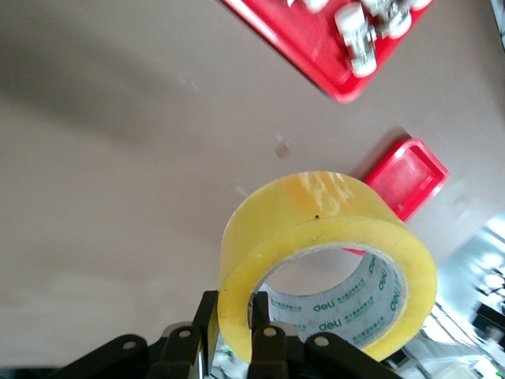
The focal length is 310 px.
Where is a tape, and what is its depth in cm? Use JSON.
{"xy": [304, 213], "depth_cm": 13.6}
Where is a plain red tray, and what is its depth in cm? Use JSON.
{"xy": [305, 37], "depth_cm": 47.3}
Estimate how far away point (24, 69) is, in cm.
37.0
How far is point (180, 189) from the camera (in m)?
0.558
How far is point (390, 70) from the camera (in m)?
0.577
